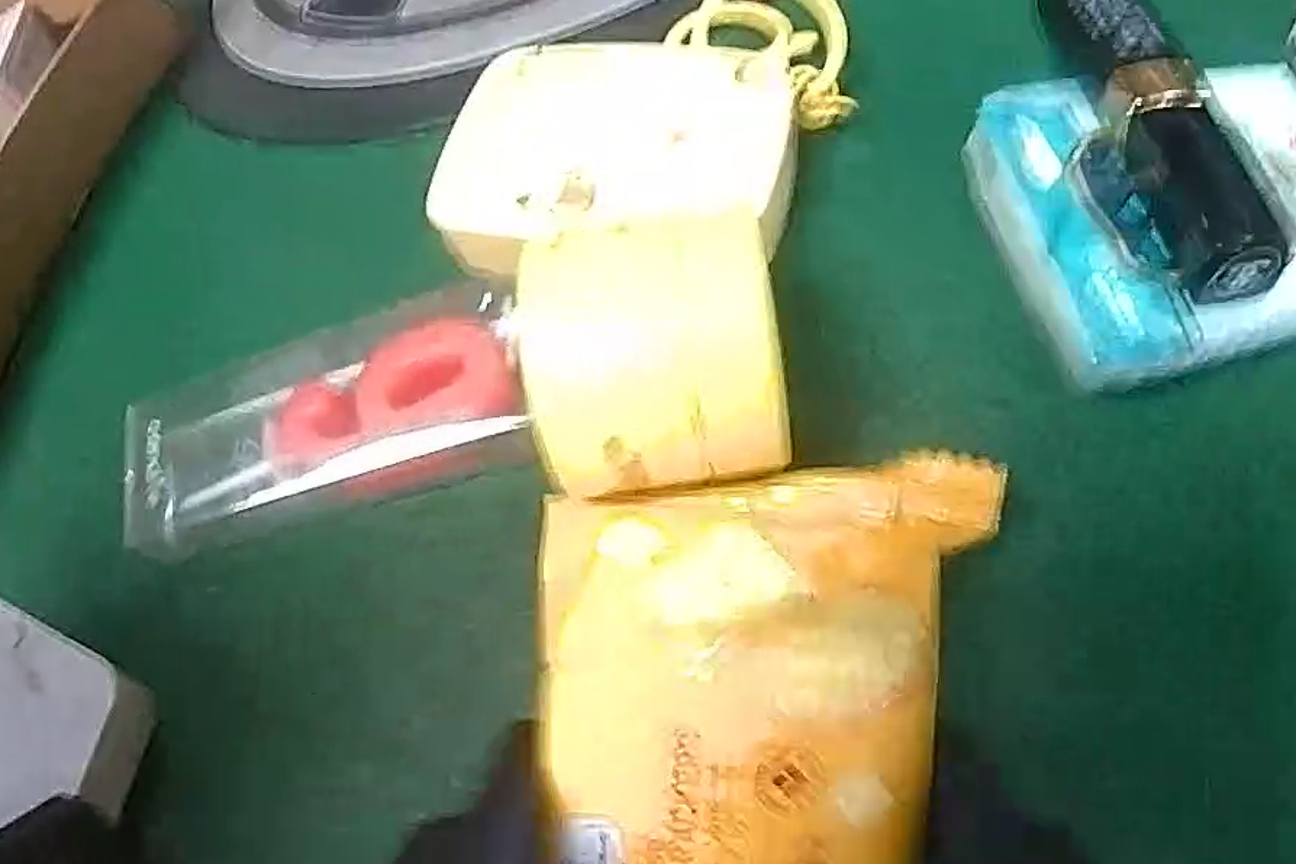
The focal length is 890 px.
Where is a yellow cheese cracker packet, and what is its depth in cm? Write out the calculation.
Pixel: (740, 647)
Edges: (541, 722), (933, 744)
Apparent size = √((933 − 541)² + (744 − 722)²) = 393 px
Real size ≈ 4.6 cm
Distance = focal length × real size ÷ apparent size = 890 × 4.6 ÷ 393 = 10.4 cm
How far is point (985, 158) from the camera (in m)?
0.140
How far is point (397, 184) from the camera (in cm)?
16.3
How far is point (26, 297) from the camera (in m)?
0.165
